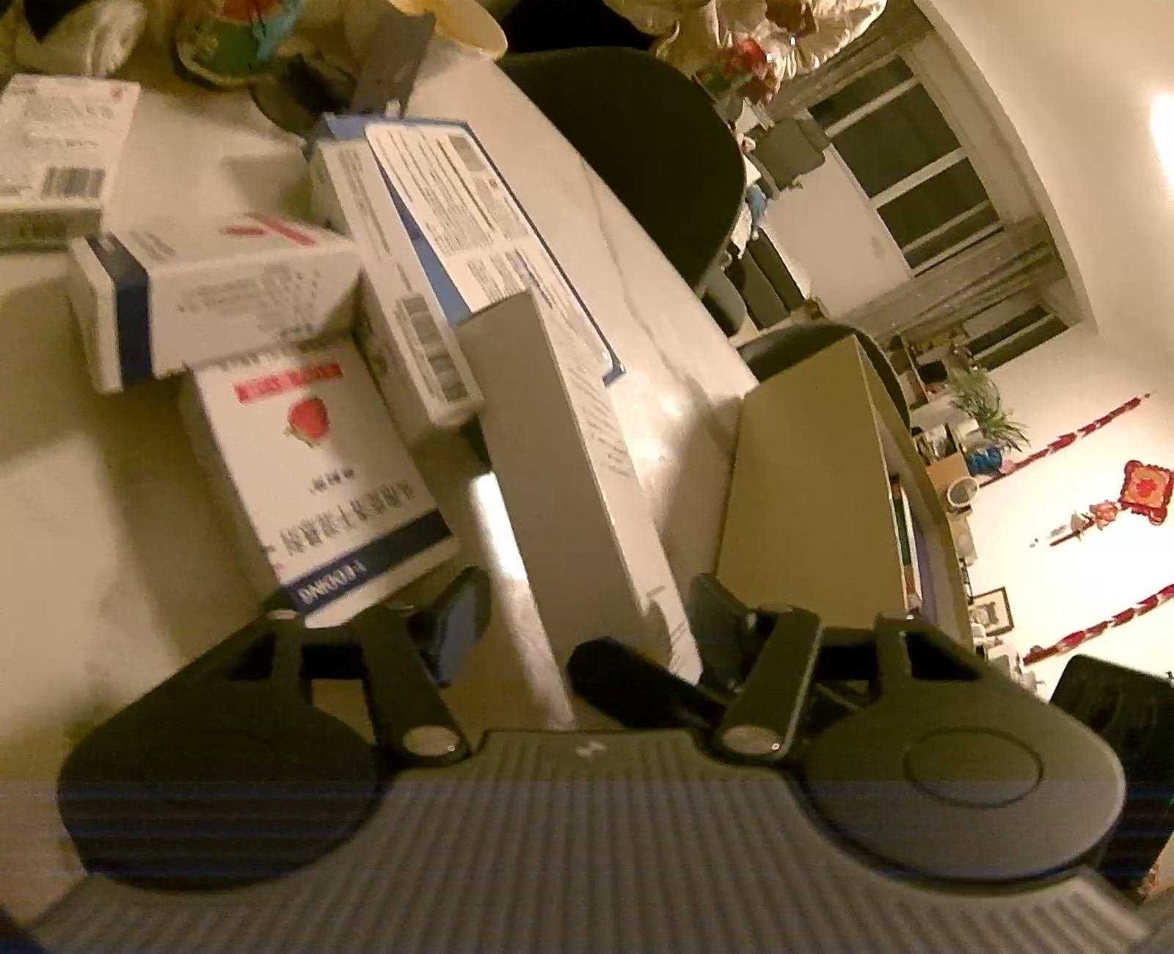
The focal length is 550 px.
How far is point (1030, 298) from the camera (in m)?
3.54
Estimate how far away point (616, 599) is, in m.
0.15
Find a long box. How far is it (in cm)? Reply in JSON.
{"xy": [593, 555], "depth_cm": 14.9}
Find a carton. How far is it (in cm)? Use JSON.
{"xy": [336, 518], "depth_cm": 13.7}
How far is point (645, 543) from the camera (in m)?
0.16
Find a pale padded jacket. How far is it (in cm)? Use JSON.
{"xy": [690, 31], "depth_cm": 65.1}
